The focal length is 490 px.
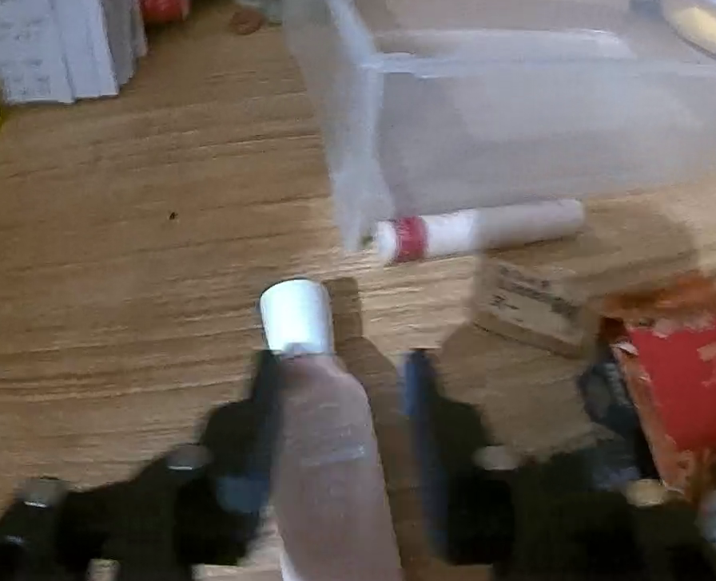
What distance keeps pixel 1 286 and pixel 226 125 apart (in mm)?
122

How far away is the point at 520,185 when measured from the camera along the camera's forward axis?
0.578ft

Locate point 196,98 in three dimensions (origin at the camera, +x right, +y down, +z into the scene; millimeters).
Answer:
(-80, -93, 219)

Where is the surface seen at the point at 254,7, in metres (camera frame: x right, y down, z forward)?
(-0.064, -0.174, 0.263)

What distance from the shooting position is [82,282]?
0.160m

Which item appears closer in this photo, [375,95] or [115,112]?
[375,95]

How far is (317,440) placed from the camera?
0.122 metres

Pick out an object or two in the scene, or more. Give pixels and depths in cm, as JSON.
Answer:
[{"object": "white-and-red stick", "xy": [473, 229], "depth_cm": 17.0}, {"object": "white cap", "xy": [297, 319], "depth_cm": 13.9}]

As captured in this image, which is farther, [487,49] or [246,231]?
[487,49]

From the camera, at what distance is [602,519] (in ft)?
0.203

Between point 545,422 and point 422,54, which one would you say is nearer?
point 545,422

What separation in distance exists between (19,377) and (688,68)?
0.263 meters

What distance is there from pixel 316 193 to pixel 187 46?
14.2 cm

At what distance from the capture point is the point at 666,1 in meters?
0.245

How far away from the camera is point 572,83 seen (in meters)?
0.132

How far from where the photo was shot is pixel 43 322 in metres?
0.150

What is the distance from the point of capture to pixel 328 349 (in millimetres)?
139

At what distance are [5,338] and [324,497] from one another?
0.127 metres
